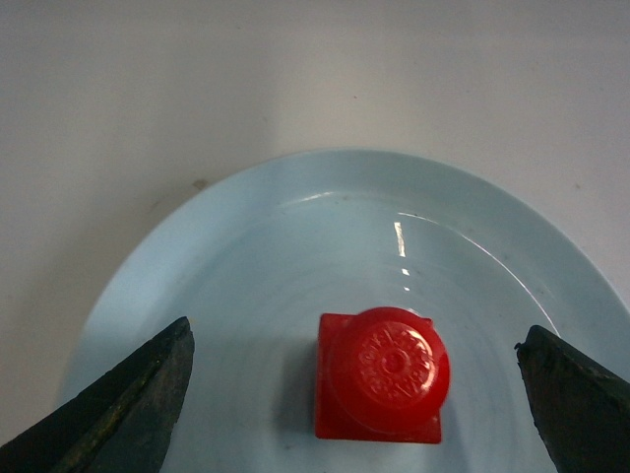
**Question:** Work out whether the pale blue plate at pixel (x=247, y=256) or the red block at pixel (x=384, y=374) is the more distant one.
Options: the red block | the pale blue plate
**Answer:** the pale blue plate

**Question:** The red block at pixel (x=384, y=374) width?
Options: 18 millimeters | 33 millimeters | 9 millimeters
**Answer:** 33 millimeters

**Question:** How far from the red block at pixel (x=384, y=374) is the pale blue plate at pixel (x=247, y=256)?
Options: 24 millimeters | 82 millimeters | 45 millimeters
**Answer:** 82 millimeters

